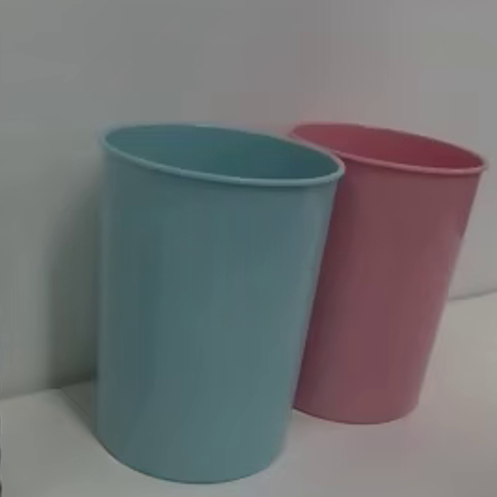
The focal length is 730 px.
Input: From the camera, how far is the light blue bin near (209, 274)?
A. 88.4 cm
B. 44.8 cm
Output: B
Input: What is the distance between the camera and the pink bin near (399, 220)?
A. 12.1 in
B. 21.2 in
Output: B
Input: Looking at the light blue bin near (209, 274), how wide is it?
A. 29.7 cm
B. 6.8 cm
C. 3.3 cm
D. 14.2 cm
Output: D
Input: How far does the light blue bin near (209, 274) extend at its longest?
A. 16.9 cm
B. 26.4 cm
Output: B
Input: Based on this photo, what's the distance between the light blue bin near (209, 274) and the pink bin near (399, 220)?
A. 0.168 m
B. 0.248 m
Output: A
